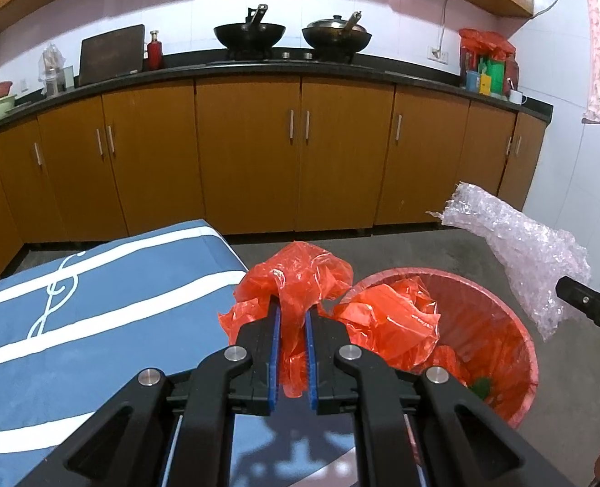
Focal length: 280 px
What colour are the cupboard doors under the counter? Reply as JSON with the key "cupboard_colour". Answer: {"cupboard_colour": "brown"}
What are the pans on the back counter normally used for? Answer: They are normally used for cooking food.
the depth at the spot at pixel [176, 217]? (Unit: inches) Answer: 43.3
How far back from the lens is the red bin at pixel [518, 324]? (Unit: inches) Answer: 11.4
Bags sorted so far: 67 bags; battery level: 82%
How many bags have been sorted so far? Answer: So far, 67 bags have been sorted.
What's the depth to the spot at pixel [352, 195]? (Unit: inches) Answer: 46.5
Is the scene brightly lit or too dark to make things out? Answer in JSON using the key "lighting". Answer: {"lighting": "brightly lit"}
80 inches: is the spot at pixel [308, 219] farther than that from the camera? (Y/N) Answer: N
